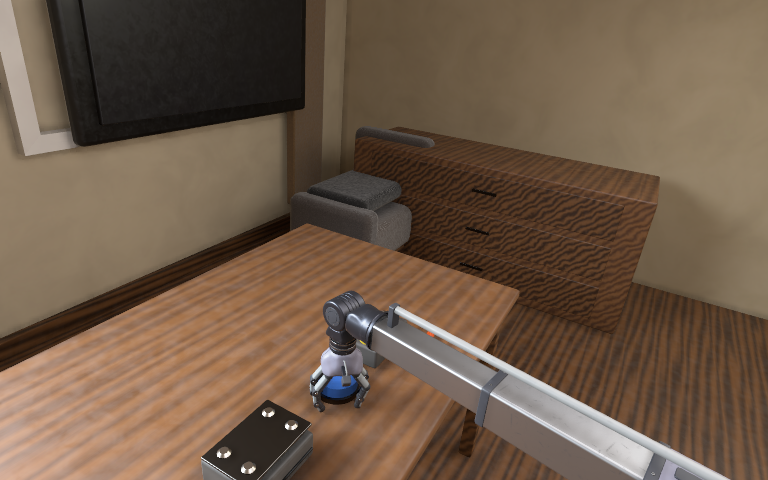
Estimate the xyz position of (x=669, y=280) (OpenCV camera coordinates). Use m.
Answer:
(2.037, 0.289, 3.403)

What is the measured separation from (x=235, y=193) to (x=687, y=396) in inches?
117.55

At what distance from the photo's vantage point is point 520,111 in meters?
3.52

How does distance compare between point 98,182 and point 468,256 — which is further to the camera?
point 468,256

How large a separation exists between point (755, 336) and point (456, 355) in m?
3.08

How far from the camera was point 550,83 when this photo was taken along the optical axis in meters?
3.36

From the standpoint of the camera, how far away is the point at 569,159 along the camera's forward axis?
3.25m

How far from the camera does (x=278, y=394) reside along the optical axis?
1.14 m

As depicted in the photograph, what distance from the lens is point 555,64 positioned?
10.839 ft

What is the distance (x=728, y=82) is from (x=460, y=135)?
1.74 m

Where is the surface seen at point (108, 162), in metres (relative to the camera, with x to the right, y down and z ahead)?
(-1.448, -0.407, 2.506)

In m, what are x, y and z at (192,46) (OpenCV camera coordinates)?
(-1.030, -1.040, 2.564)

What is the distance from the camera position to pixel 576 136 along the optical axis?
11.123 ft

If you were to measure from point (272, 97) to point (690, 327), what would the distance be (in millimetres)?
3092

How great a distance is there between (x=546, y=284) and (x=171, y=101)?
7.896 ft

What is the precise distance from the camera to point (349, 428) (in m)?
1.06

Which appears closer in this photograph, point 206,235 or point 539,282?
point 539,282

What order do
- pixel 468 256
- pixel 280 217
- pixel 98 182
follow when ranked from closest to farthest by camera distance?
pixel 98 182 → pixel 468 256 → pixel 280 217

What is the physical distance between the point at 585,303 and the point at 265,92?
7.952ft

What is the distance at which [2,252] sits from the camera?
2183mm

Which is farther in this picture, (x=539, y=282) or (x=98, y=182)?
(x=539, y=282)

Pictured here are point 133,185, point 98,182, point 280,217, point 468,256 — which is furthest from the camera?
point 280,217

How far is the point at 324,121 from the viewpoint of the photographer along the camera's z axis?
407.9cm
